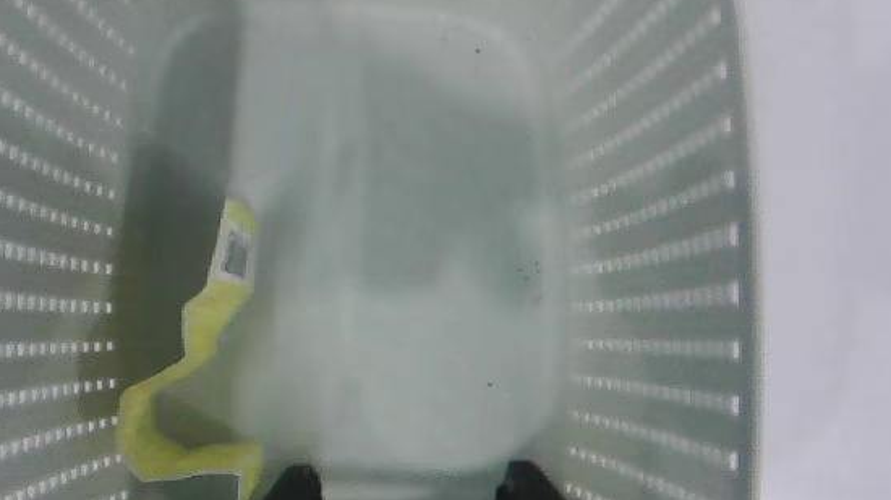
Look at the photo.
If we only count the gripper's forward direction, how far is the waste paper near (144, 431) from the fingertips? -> 8.6 centimetres
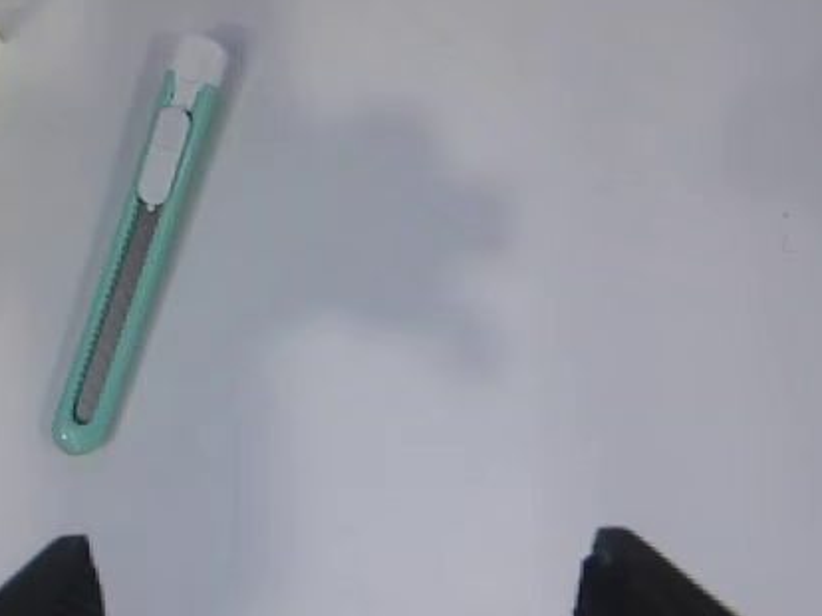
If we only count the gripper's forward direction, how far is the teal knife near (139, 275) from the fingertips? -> 17.0 centimetres
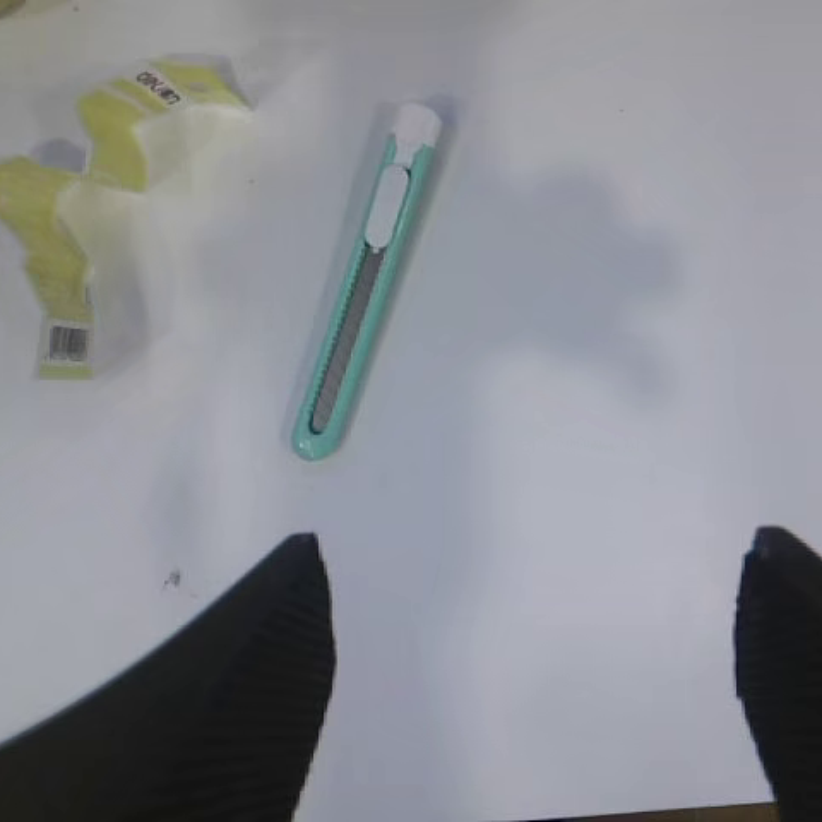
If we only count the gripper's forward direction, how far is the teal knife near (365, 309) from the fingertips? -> 17.4 centimetres
